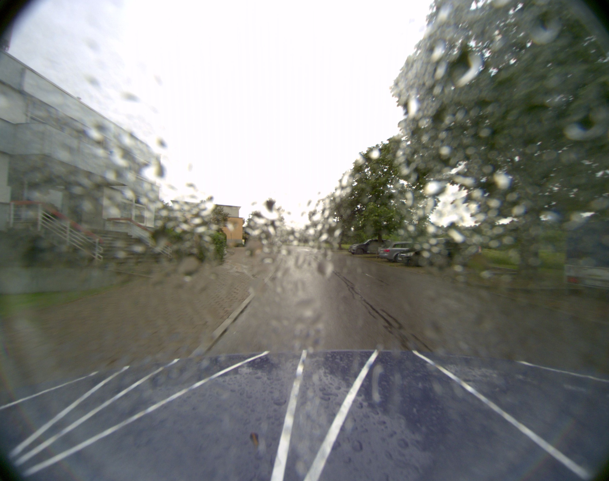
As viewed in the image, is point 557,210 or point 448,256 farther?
point 448,256

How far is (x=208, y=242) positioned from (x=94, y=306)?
8590 mm

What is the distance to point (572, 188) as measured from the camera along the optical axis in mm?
4950

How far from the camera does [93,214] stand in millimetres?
12644

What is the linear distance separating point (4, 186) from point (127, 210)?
792 cm

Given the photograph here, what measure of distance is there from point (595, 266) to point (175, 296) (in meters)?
10.6

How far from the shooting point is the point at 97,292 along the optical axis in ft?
24.3

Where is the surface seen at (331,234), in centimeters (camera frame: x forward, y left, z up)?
(3638, -436, 150)

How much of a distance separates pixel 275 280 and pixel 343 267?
17.1 feet

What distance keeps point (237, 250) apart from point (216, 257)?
15.3 m

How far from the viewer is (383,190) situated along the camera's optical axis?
675 inches

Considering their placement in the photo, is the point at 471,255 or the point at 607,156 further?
the point at 471,255

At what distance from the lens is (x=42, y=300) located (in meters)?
6.77

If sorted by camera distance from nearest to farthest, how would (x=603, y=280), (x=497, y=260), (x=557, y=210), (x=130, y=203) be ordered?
(x=603, y=280) → (x=557, y=210) → (x=497, y=260) → (x=130, y=203)

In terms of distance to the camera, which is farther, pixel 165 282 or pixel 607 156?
pixel 165 282

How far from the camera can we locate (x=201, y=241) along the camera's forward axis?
1261 centimetres

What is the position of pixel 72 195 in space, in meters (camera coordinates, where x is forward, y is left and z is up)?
(12.71, 13.89, 2.80)

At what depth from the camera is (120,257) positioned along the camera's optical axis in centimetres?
980

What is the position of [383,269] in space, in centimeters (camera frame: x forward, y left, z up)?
(1180, -431, -148)

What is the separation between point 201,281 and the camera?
854 cm

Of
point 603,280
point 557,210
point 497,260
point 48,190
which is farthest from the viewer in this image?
point 497,260

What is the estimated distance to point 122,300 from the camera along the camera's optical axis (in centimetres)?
567

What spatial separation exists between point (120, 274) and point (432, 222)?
70.4 ft
